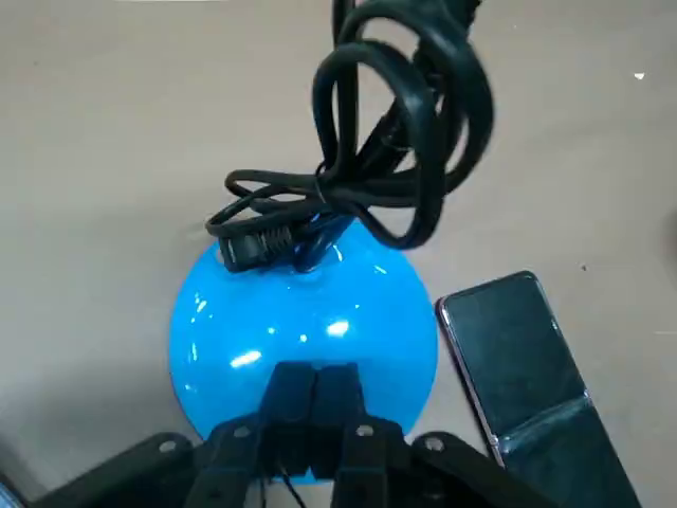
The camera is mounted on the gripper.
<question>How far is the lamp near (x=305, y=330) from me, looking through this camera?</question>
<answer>It's 21.4 cm away.</answer>
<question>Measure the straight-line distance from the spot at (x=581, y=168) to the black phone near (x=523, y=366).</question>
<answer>16.8 cm or so.</answer>
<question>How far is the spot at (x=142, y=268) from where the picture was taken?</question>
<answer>Approximately 20.4 cm.</answer>
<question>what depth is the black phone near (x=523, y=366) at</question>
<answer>The black phone near (x=523, y=366) sits about 23.9 cm away.</answer>
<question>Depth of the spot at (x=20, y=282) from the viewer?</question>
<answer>Maybe 18.8 cm.</answer>
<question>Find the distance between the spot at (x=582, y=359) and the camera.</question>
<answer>I'd say 25.9 cm.</answer>
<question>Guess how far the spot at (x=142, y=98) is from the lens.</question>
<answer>The camera is 23.1 cm from the spot at (x=142, y=98).</answer>
